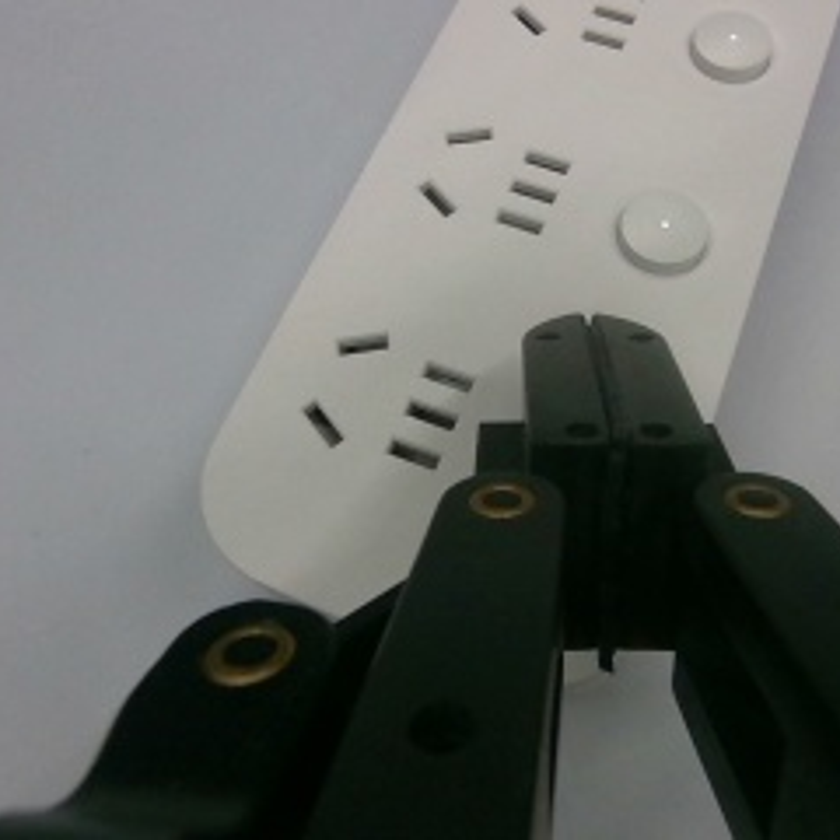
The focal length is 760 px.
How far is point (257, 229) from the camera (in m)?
0.16
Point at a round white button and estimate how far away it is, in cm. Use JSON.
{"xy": [729, 40], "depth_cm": 14.2}
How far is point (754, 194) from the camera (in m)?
0.13
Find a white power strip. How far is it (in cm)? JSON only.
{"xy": [568, 187], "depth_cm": 13.1}
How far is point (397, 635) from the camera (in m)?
0.06
